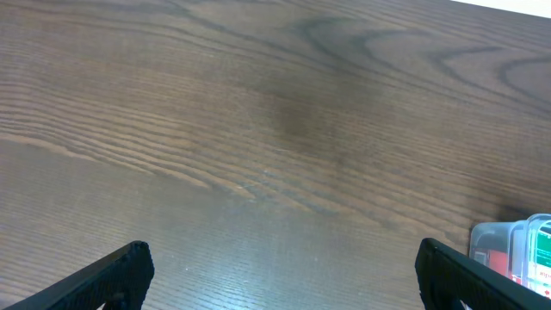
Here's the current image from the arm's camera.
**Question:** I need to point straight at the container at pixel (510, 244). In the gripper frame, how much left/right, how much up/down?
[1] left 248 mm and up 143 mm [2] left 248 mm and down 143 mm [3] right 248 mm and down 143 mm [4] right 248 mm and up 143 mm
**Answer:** 3

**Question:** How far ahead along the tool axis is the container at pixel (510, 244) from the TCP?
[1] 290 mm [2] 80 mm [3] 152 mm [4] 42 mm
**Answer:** 3

